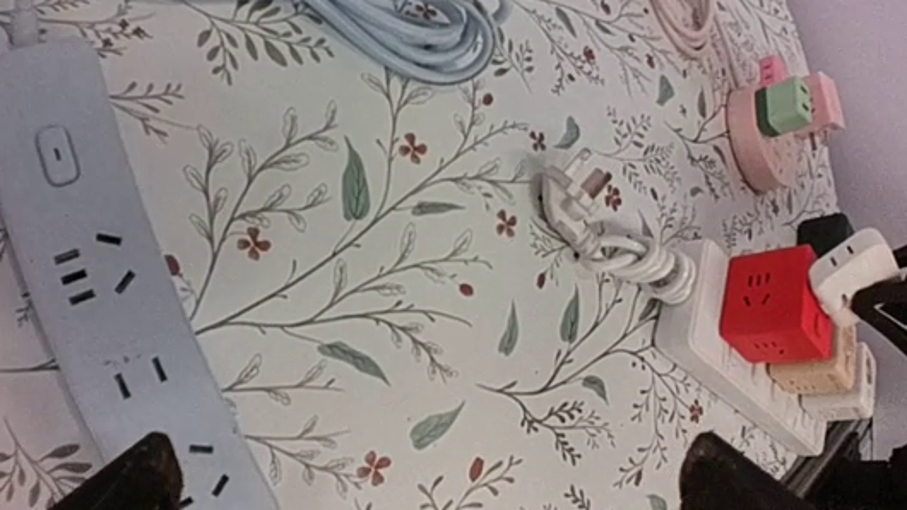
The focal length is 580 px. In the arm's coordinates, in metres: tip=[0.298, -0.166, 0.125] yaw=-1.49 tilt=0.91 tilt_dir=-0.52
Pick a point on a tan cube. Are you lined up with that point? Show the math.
Tan cube: at (829, 377)
Where the gripper would land if it went straight down: (225, 399)
Gap right in the image ≈ 0.403 m
Gap up in the image ≈ -0.023 m (as if seen from straight overhead; perspective puts the point's pixel above the landing spot)
Image right, in the arm's axes = (cos(yaw), sin(yaw)) = (cos(-1.49), sin(-1.49)) = (0.081, -0.997)
Image up, in the arm's axes = (-sin(yaw), cos(yaw)) = (0.997, 0.081)
Move = gap right * image right + gap up * image up = 0.403 * (0.081, -0.997) + (-0.023) * (0.997, 0.081) = (0.010, -0.404) m
New position = tip + move = (0.298, -0.166) + (0.010, -0.404) = (0.308, -0.570) m
Length of the move = sqrt(0.010^2 + (-0.404)^2) = 0.404 m
Lined up (within 0.02 m)? 0.404 >= 0.02, so no
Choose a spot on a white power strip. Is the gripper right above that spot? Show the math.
White power strip: at (110, 314)
Where the gripper would land if it went straight down: (225, 399)
Gap right in the image ≈ -0.045 m
Gap up in the image ≈ 0.027 m
Image right, in the arm's axes = (cos(yaw), sin(yaw)) = (cos(-1.49), sin(-1.49)) = (0.081, -0.997)
Image up, in the arm's axes = (-sin(yaw), cos(yaw)) = (0.997, 0.081)
Move = gap right * image right + gap up * image up = -0.045 * (0.081, -0.997) + 0.027 * (0.997, 0.081) = (0.023, 0.047) m
New position = tip + move = (0.298, -0.166) + (0.023, 0.047) = (0.321, -0.119) m
Length of the move = sqrt(0.023^2 + 0.047^2) = 0.052 m
Lined up (within 0.02 m)? 0.052 >= 0.02, so no
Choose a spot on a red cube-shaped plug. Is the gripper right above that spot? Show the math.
Red cube-shaped plug: at (774, 322)
Where the gripper would land if it went straight down: (225, 399)
Gap right in the image ≈ 0.295 m
Gap up in the image ≈ 0.024 m
Image right, in the arm's axes = (cos(yaw), sin(yaw)) = (cos(-1.49), sin(-1.49)) = (0.081, -0.997)
Image up, in the arm's axes = (-sin(yaw), cos(yaw)) = (0.997, 0.081)
Move = gap right * image right + gap up * image up = 0.295 * (0.081, -0.997) + 0.024 * (0.997, 0.081) = (0.048, -0.292) m
New position = tip + move = (0.298, -0.166) + (0.048, -0.292) = (0.346, -0.458) m
Length of the move = sqrt(0.048^2 + (-0.292)^2) = 0.296 m
Lined up (within 0.02 m)? 0.296 >= 0.02, so no
